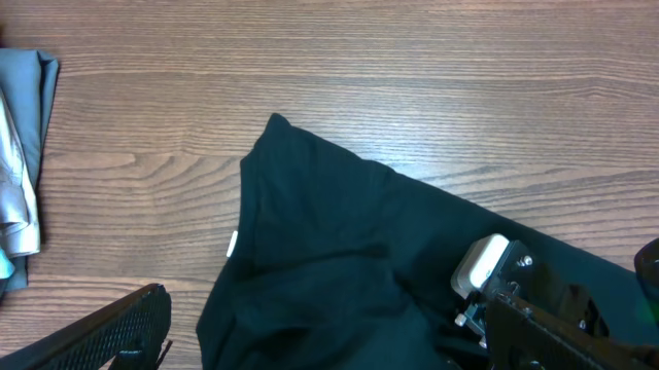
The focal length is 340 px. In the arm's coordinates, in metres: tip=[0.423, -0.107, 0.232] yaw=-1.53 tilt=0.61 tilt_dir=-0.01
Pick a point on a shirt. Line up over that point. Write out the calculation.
Shirt: at (330, 258)
Going straight down, the gripper lands at: (320, 257)
Gap right in the picture: about 0.010 m
Gap up in the picture: about 0.000 m
Picture right, in the arm's axes = (cos(yaw), sin(yaw)) = (cos(-1.53), sin(-1.53)) = (0.041, -0.999)
Picture up, in the arm's axes = (-sin(yaw), cos(yaw)) = (0.999, 0.041)
Move = gap right * picture right + gap up * picture up = 0.010 * (0.041, -0.999) + 0.000 * (0.999, 0.041) = (0.000, -0.010) m
New position = tip + move = (0.423, -0.107) + (0.000, -0.010) = (0.423, -0.117) m
Distance to move = sqrt(0.000^2 + (-0.010)^2) = 0.010 m
Lined up already (within 0.02 m)? 0.010 < 0.02, so yes
